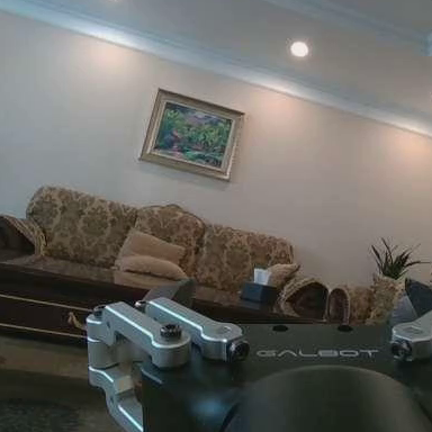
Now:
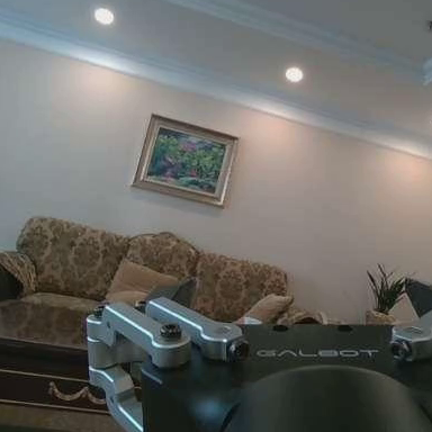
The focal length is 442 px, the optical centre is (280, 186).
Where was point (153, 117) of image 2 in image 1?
[160, 92]
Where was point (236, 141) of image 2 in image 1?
[242, 116]
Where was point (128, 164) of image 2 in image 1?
[135, 138]
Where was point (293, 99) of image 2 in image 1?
[298, 75]
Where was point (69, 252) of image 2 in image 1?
[78, 221]
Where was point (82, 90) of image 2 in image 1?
[90, 64]
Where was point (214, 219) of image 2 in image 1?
[220, 193]
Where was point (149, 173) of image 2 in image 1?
[156, 147]
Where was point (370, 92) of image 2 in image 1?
[374, 67]
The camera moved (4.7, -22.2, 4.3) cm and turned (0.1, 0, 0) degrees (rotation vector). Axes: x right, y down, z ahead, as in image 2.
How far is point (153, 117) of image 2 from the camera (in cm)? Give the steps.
In image 1: (160, 92)
Lens distortion: small
Without the rotation = (160, 92) rotated by (-0.1, 0, 0) degrees = (160, 93)
Disparity in y = 93 − 117 = -24 px
Pixels from centre = 93 − 186 = -93 px
Depth = (focal length × move down − pixels from centre × move ahead) / disparity = (442 × (-22.2) − (-93) × 4.3) / (-24) = (-9812.4 − (-399.9)) / (-24) = -9412.5 / (-24) = 392.2 cm
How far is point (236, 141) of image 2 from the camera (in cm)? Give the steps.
In image 1: (242, 116)
Lens distortion: small
Without the rotation = (242, 116) rotated by (-0.1, 0, 0) degrees = (242, 117)
Disparity in y = 117 − 141 = -24 px
Pixels from centre = 117 − 186 = -69 px
Depth = (focal length × move down − pixels from centre × move ahead) / disparity = (442 × (-22.2) − (-69) × 4.3) / (-24) = (-9812.4 − (-296.7)) / (-24) = -9515.7 / (-24) = 396.5 cm
